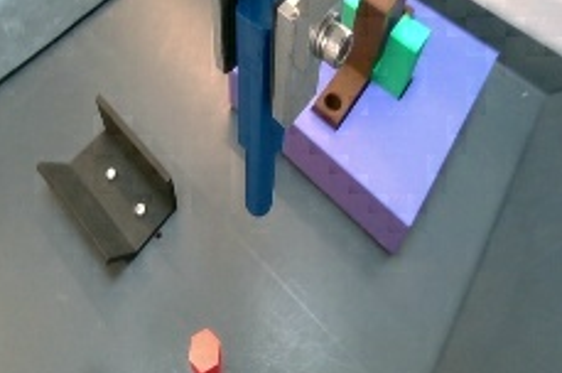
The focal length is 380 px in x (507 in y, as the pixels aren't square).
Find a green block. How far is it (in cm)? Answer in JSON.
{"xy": [406, 42], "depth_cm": 38.4}
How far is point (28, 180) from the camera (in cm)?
43.1
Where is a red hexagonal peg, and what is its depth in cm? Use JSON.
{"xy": [204, 347], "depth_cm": 26.4}
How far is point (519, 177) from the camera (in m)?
0.435
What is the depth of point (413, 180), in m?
0.378
